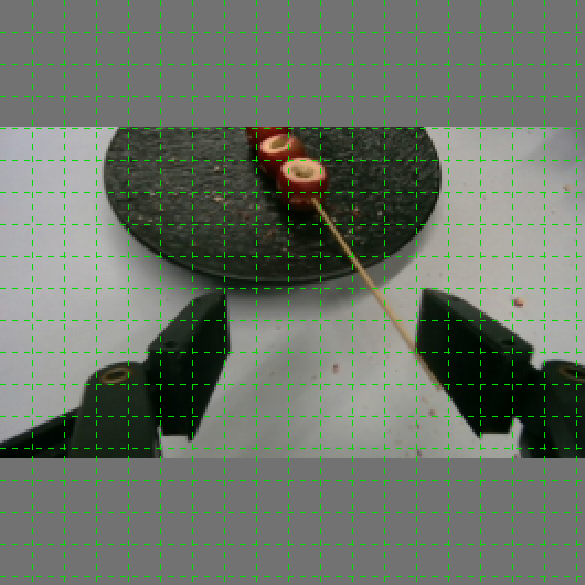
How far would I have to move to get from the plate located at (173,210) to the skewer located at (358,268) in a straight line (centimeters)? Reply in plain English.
The segment joining the plate located at (173,210) and the skewer located at (358,268) has a length of 10.8cm.
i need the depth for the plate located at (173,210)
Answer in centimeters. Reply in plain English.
Looking through the camera, the plate located at (173,210) is about 16.9cm away.
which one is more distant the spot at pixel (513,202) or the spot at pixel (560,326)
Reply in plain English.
Given the spot at pixel (513,202) and the spot at pixel (560,326), the farther one from the lens is the spot at pixel (513,202).
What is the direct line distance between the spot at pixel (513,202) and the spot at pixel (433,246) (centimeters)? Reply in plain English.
The vector from the spot at pixel (513,202) to the spot at pixel (433,246) has a length of 7.8cm.
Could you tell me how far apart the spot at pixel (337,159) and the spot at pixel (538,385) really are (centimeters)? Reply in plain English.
In the real scene, the spot at pixel (337,159) and the spot at pixel (538,385) are separated by 18.3cm, point to point.
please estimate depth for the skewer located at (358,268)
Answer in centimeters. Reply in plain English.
Relative to the camera, the skewer located at (358,268) sits at a depth of 14.3cm.
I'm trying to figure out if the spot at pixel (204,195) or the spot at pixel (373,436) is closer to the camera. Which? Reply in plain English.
Of the two, the spot at pixel (204,195) and the spot at pixel (373,436), the one nearest the camera is the spot at pixel (373,436).
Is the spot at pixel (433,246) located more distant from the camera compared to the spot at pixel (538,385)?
Yes.
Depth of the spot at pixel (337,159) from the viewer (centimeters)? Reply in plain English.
The camera is separated from the spot at pixel (337,159) by 20.6cm.
